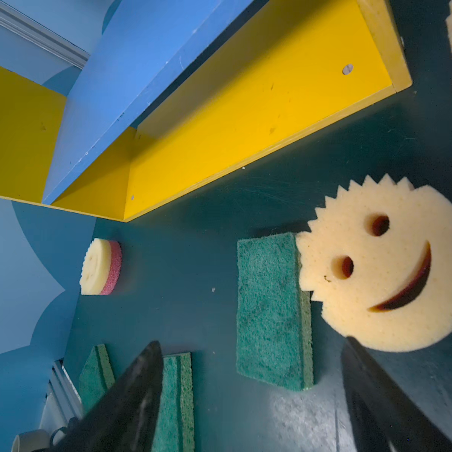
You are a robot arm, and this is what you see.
If the camera image were mistakenly flipped horizontally, would the toothed smiley sponge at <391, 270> appear to the left or right of the gripper? Left.
Suppose a half-photo thumbnail must exclude the part of the blue board at <158, 33>. Which half, left or right, should it show? Right.
Which side of the toothed smiley sponge do I nudge, right or left, so it ends up farther from the middle of the image? Left.
If the image were mirrored left to right before planning, on which side, left or right, would the blue board at <158, 33> appear? Right.
